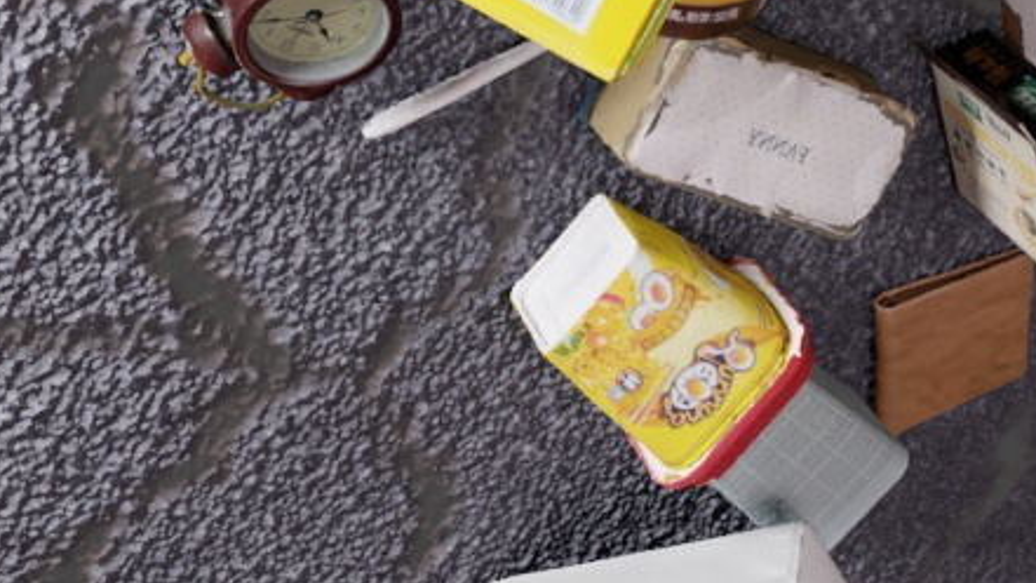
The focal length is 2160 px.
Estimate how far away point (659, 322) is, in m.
1.078
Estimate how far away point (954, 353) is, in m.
1.301
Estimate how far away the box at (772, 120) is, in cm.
112.5
